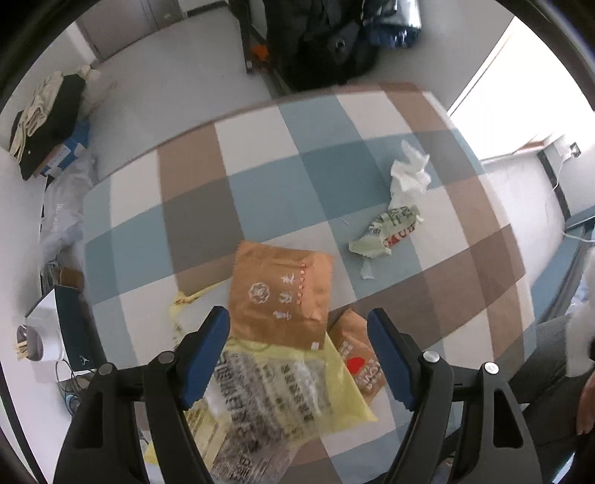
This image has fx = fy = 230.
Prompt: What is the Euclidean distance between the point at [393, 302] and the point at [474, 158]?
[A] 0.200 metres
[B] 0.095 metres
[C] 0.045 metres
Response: A

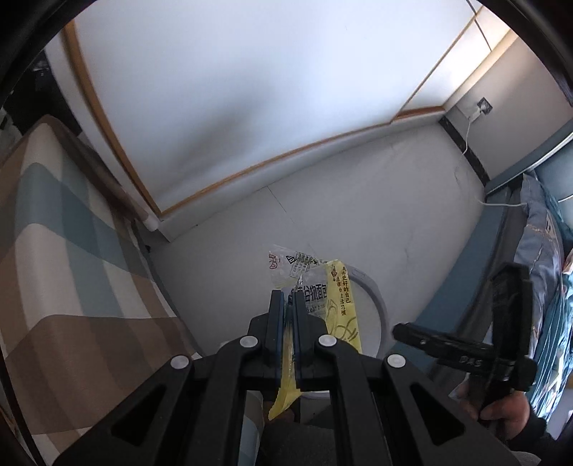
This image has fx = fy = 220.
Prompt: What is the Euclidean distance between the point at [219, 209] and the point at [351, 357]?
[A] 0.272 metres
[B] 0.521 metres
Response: B

